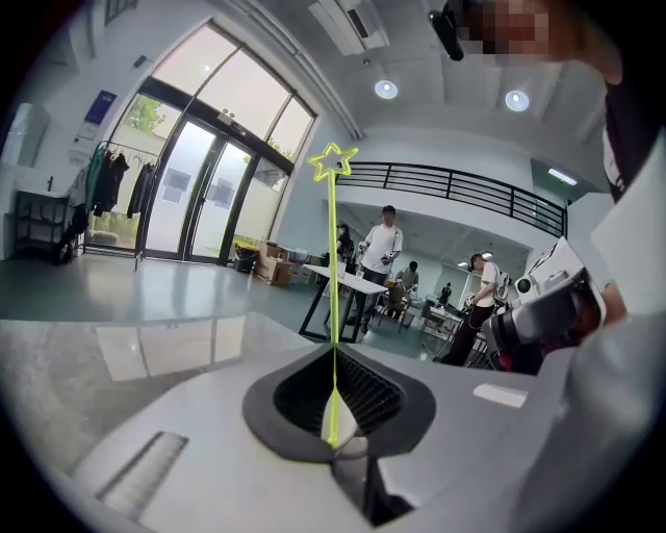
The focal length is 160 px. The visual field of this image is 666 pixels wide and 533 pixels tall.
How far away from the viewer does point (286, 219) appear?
137.63 inches

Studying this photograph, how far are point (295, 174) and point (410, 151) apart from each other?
298.9cm

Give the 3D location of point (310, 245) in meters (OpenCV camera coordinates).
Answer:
(-0.603, -0.576, 4.372)

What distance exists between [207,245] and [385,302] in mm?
3616

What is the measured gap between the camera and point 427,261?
6.77 meters

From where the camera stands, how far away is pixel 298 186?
11.319 feet

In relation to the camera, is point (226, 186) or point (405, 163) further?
point (405, 163)

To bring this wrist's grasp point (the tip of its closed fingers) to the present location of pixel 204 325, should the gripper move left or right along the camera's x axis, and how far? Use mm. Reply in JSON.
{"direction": "left", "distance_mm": 268}

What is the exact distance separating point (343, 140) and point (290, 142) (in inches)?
73.63

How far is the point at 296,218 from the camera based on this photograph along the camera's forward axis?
370.4cm

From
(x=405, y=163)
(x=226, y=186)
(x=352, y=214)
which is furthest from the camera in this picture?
(x=352, y=214)

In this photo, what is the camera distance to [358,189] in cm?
379.3

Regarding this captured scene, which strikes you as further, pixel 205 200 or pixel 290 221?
pixel 290 221

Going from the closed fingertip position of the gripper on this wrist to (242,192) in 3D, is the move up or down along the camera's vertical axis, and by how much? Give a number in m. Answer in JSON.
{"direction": "up", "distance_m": 1.500}

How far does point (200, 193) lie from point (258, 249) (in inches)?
60.93

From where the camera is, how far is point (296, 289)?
3.06 metres

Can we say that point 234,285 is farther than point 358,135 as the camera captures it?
No

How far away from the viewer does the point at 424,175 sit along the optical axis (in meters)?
3.11

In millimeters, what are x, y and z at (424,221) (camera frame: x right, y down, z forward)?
(2233, -1079, 3423)

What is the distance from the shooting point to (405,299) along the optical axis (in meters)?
2.86

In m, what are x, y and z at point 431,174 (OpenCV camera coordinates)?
(2.315, -2.131, 3.002)

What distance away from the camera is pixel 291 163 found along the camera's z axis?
130.94 inches

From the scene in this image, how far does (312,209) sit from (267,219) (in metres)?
1.24

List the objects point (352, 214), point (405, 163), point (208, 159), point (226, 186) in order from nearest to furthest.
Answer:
point (208, 159) < point (226, 186) < point (405, 163) < point (352, 214)

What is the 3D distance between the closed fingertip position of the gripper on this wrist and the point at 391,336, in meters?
2.49

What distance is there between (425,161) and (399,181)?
2.804 feet

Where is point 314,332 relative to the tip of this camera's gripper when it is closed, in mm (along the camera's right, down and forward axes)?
(-197, 685, 1531)
